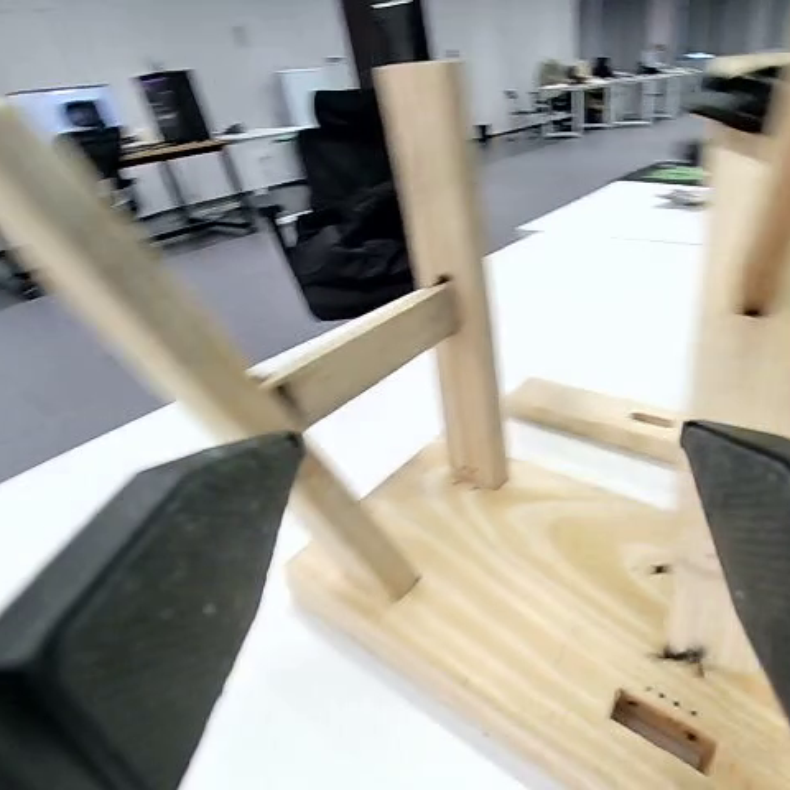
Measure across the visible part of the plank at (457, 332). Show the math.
Physical size ≈ 20.7 cm
Endpoints: (416, 63), (482, 486)
Size in the image = √((482 - 416)² + (486 - 63)²) = 428 px
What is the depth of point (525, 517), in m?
0.277
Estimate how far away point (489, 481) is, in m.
0.293
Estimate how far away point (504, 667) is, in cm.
20.8
